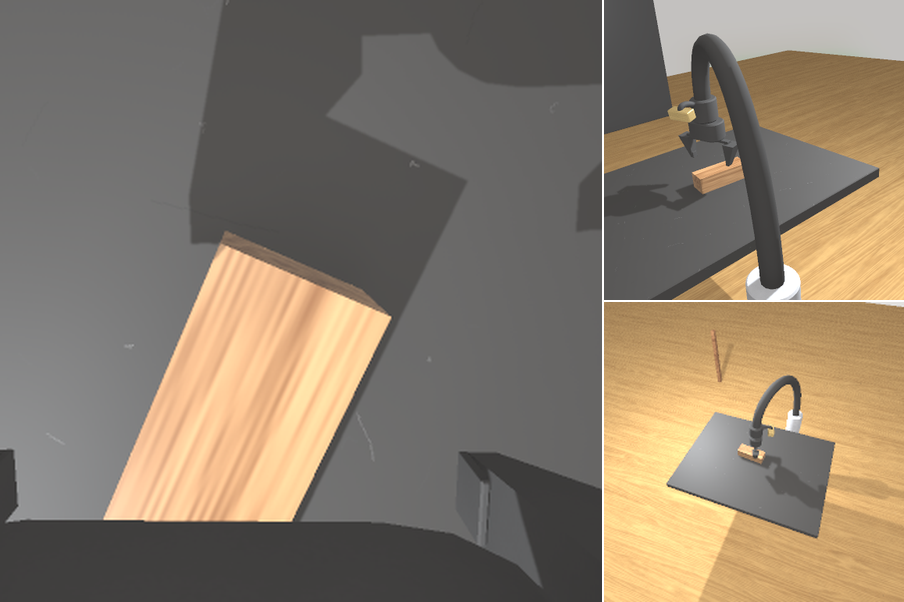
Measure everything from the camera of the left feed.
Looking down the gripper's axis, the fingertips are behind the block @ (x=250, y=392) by 1.0 in.
